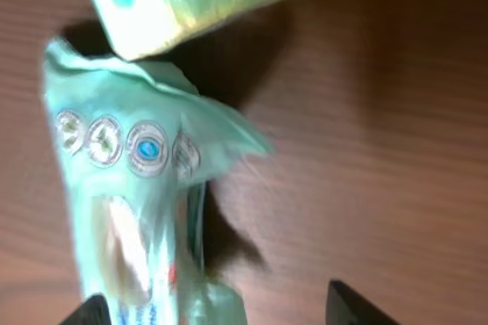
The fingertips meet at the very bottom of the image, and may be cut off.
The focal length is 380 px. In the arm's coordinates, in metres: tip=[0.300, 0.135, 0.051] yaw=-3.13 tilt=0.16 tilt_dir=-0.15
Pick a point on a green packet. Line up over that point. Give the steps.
Green packet: pixel (149, 139)
Going straight down, the gripper lands at: (231, 209)
Error right in the image ≈ -0.020 m
Error up in the image ≈ 0.039 m
Image right, in the arm's axes = (cos(yaw), sin(yaw)) = (cos(-3.13), sin(-3.13)) = (-1.000, -0.012)
Image up, in the arm's axes = (-sin(yaw), cos(yaw)) = (0.012, -1.000)
Move = error right × image right + error up × image up = -0.020 × (-1.000, -0.012) + 0.039 × (0.012, -1.000) = (0.020, -0.039) m
Target = tip + move = (0.300, 0.135) + (0.020, -0.039) = (0.320, 0.096) m
Distance to move = √(0.020² + (-0.039)²) = 0.044 m
Lined up to begin with (within 0.02 m)? 0.044 ≥ 0.02, so no
